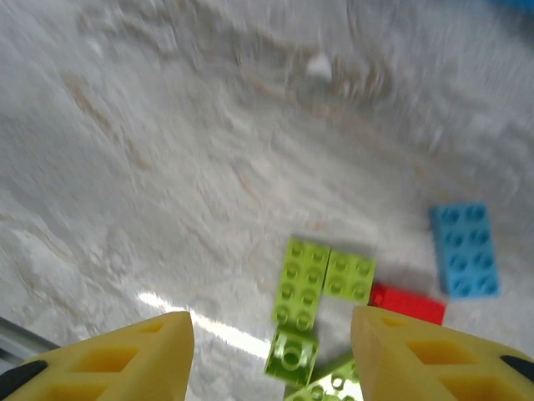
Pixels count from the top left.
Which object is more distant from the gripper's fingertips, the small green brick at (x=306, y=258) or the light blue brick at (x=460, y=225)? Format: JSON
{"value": "light blue brick"}
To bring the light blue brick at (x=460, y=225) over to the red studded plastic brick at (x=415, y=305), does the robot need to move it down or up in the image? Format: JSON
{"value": "down"}
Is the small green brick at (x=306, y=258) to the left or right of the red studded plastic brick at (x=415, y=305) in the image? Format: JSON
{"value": "left"}
